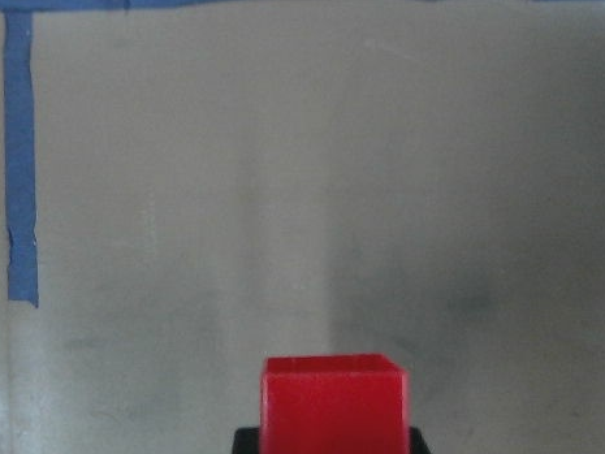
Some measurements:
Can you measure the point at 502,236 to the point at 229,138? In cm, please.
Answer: Approximately 10.3 centimetres.
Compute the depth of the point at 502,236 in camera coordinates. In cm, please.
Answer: About 21.7 centimetres.
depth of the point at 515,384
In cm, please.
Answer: It's about 21.5 centimetres away.
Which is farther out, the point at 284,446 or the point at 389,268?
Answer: The point at 389,268 is the more distant one.
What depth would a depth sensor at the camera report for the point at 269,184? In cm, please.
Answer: I'd estimate 21.3 centimetres.
